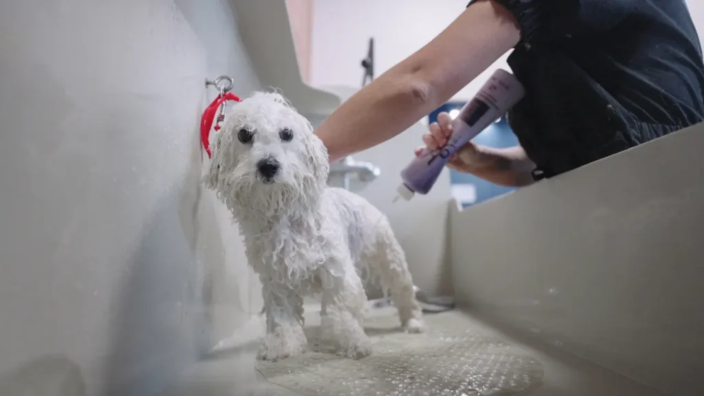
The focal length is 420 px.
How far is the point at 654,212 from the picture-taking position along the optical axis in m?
0.41

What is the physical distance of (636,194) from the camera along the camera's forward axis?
17.1 inches

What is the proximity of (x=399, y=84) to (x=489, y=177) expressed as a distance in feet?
1.75

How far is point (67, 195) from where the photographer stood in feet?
0.97

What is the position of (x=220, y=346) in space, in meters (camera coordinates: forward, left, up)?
(0.65, 0.20, -0.23)

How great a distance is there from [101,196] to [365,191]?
0.96m

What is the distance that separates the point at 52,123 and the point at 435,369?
452 millimetres

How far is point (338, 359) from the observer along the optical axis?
55 cm

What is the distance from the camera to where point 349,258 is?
0.64 m

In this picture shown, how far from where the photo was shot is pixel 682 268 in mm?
376

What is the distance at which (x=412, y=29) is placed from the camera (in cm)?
96

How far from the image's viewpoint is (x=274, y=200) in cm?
52

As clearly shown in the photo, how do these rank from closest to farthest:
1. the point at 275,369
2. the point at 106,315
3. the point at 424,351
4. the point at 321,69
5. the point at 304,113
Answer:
1. the point at 106,315
2. the point at 275,369
3. the point at 424,351
4. the point at 304,113
5. the point at 321,69

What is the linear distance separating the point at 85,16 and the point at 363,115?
298 millimetres

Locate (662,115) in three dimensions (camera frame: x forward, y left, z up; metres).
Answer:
(0.56, -0.41, 0.11)

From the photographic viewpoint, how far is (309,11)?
1.29 meters

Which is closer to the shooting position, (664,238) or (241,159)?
(664,238)

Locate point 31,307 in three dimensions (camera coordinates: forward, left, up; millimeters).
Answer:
(260, 199, -68)

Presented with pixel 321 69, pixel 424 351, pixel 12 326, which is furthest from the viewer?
pixel 321 69

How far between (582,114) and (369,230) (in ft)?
1.28

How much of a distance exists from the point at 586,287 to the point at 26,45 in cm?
60

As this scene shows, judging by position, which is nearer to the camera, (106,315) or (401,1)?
(106,315)

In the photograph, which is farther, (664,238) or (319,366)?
(319,366)
